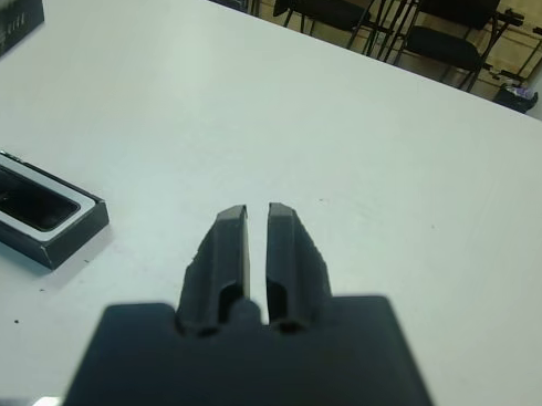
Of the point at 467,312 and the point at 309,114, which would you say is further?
the point at 309,114

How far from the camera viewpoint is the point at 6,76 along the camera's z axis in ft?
1.076

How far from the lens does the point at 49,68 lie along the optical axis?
1.170ft

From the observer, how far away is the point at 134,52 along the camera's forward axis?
16.72 inches

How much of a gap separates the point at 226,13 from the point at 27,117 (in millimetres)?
435

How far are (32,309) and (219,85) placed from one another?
31.8cm

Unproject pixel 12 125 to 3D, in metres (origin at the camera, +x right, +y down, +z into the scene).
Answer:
(-0.223, -0.067, 0.277)

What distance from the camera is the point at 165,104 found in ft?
1.155

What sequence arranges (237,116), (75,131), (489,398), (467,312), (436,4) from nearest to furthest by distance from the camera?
(489,398)
(467,312)
(75,131)
(237,116)
(436,4)

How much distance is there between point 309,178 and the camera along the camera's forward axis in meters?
0.310

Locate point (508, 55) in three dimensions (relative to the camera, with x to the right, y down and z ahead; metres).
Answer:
(1.511, -0.935, 2.205)

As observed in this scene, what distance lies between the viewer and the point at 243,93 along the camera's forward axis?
406mm

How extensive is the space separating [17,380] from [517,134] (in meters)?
0.607

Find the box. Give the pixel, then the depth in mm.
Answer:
[66,240], 191 mm

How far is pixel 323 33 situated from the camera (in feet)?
8.063

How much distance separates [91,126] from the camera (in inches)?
11.72

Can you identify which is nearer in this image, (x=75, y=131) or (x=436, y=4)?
(x=75, y=131)

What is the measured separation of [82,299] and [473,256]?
0.973 ft
